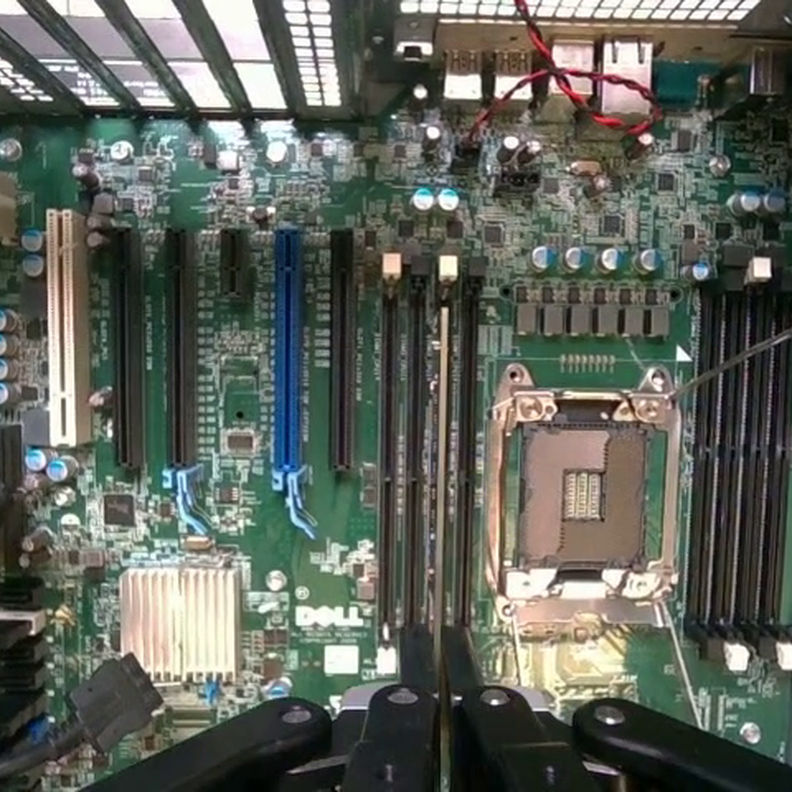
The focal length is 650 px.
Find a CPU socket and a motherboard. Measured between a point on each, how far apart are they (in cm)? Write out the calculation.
CPU socket: pixel (584, 497), depth ≈ 25.7 cm
Motherboard: pixel (238, 411), depth ≈ 25.2 cm
Gap in the image plane ≈ 14.0 cm
Depth gap = 25.7 - 25.2 = 0.5 cm
Straight-line distance = sqrt(gap in the image plane^2 + depth gap^2) = sqrt(14.0^2 + 0.5^2) = 14.0 cm
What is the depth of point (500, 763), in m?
0.08
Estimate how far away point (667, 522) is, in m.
0.26
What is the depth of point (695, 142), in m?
0.25
